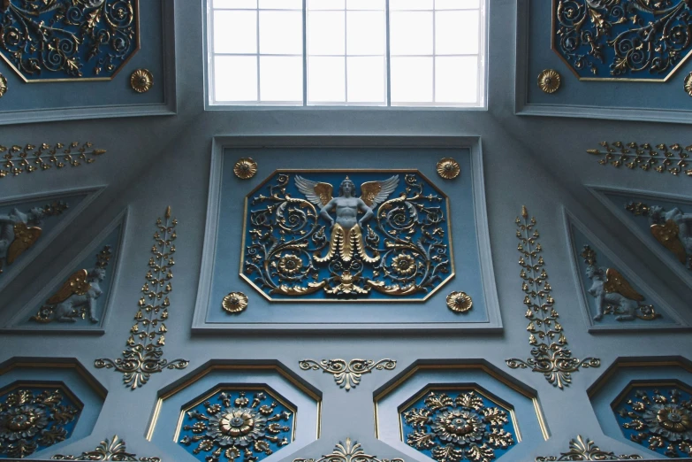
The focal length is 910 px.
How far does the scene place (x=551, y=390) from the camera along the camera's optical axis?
986 centimetres

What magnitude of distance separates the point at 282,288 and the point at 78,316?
2414 millimetres

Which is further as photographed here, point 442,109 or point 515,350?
point 442,109

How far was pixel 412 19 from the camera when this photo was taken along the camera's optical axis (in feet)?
40.9

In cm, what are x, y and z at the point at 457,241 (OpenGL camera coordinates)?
(141, -13, -1148)

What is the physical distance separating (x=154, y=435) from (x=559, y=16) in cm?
678

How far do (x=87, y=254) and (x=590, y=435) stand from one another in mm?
6259

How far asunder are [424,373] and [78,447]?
379cm

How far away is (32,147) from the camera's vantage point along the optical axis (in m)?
10.4

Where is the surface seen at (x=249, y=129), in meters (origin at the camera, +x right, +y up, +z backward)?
(-1.29, 1.35, -12.12)

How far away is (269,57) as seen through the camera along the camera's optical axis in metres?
12.5

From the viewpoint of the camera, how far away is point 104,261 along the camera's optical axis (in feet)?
36.5

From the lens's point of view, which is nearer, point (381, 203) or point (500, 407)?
point (500, 407)

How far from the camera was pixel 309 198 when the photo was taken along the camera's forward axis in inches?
467

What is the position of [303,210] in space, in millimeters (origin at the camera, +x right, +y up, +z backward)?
(-550, 269, -11773)

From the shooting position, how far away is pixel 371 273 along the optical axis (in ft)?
36.9

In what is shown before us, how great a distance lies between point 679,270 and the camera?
34.9 ft

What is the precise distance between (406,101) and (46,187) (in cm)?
492

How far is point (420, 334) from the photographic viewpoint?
1051cm

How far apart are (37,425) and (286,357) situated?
275 centimetres
